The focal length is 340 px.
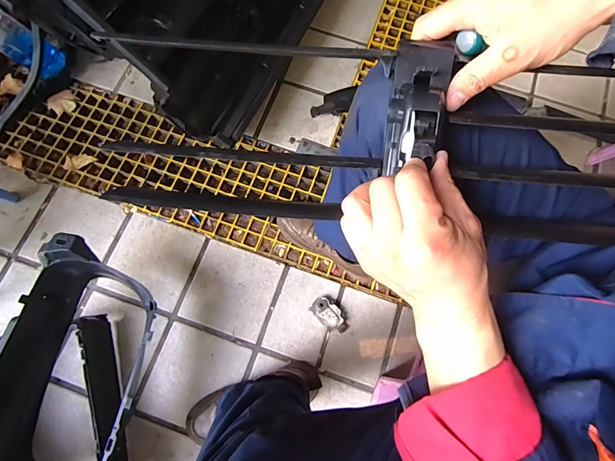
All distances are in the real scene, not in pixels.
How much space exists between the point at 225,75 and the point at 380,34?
0.516 m

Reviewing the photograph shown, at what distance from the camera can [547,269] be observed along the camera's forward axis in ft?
1.102

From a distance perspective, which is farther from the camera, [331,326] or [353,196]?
[331,326]

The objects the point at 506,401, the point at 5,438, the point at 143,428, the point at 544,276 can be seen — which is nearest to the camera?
the point at 506,401

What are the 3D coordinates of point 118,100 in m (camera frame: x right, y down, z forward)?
(-0.549, -0.379, 0.989)

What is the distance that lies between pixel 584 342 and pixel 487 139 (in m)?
0.203

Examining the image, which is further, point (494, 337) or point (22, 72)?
point (22, 72)

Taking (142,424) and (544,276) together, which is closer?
(544,276)

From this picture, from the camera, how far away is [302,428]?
0.329m

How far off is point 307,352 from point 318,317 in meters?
0.087

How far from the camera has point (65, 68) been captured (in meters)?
1.002

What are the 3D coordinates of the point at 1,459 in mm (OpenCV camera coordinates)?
(-522, 392, 583)

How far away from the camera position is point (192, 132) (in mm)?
797

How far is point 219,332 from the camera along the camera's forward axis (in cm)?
80.1

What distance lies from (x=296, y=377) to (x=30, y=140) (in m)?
0.942

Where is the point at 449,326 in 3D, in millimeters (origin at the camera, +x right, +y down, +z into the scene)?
(112, 75, 269)

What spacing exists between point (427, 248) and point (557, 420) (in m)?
0.197

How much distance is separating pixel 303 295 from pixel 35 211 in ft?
2.357

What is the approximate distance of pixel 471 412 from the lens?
252 mm

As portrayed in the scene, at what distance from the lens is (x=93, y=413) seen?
67.2 cm

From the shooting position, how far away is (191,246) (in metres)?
0.880

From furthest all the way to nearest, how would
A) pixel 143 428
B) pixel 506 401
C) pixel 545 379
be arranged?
pixel 143 428 > pixel 545 379 > pixel 506 401

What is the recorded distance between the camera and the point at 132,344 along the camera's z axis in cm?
79.8
